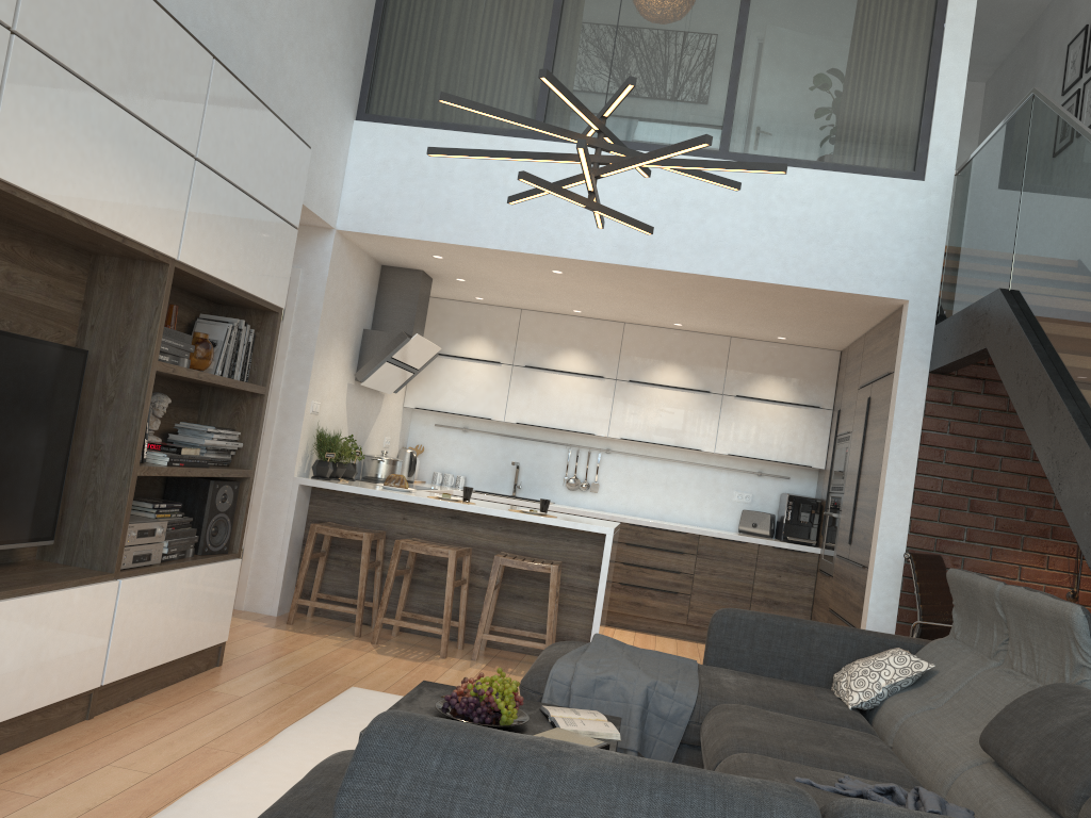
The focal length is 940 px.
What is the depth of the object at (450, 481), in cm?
802.8
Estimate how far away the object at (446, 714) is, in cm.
292.5
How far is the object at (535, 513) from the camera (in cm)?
574.6
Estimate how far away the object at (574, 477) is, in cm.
792.5
